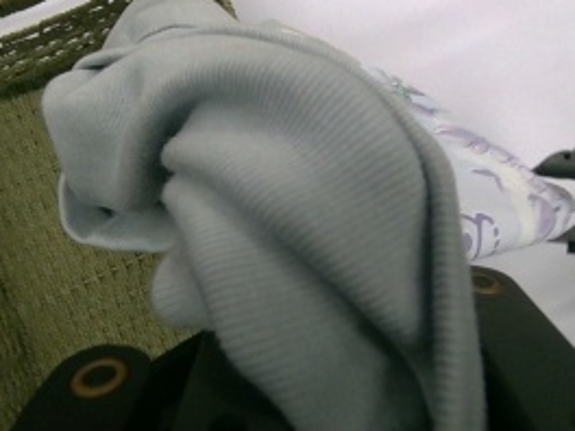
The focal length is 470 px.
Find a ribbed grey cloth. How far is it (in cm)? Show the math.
Position in the image: (247, 159)
Edges: (208, 327), (400, 107)
Span in pixels = √((400 - 208)² + (327 - 107)²) = 292 px
Physical span ≈ 4.1 cm
Depth = focal length × physical span / span in pixels = 470 × 4.1 / 292 = 6.6 cm
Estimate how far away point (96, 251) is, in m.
0.391
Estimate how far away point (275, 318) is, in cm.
6.4
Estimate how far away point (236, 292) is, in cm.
6.5
